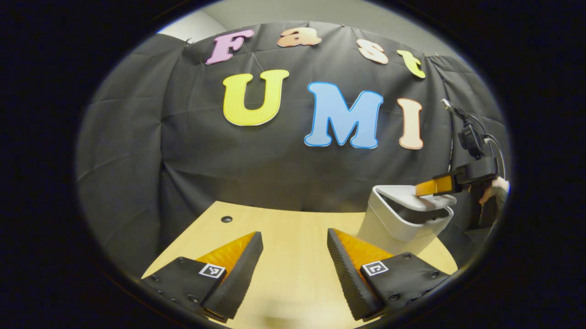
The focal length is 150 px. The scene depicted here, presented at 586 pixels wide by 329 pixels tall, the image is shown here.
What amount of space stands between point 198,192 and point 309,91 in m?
0.857

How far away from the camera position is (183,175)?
69.3 cm

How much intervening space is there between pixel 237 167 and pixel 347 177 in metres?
0.528

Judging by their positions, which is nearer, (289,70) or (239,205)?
(289,70)

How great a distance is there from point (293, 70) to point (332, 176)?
60.3 cm

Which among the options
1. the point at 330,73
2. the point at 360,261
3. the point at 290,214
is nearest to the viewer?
the point at 360,261

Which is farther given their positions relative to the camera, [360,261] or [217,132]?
[217,132]

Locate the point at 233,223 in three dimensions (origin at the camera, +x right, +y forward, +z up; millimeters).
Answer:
(-282, 603, -304)

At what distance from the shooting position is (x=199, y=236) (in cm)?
46.6

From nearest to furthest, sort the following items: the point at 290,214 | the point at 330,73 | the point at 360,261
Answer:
the point at 360,261, the point at 330,73, the point at 290,214

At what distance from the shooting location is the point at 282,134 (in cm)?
62.5

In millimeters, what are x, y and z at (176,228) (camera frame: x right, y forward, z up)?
(-912, 771, -549)

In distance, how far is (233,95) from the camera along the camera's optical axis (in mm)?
574

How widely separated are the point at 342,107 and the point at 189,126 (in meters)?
0.781

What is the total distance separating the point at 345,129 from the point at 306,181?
0.324 m

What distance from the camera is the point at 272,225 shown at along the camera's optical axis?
62.8 centimetres

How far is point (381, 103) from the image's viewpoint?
55.6 cm

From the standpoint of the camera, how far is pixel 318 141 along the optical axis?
0.621 m

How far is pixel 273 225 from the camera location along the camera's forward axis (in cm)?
62.9

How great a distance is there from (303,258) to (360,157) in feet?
1.795

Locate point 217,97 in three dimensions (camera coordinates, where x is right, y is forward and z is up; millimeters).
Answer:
(-375, 578, 388)

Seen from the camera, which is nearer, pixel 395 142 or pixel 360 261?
pixel 360 261

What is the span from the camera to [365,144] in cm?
60.8
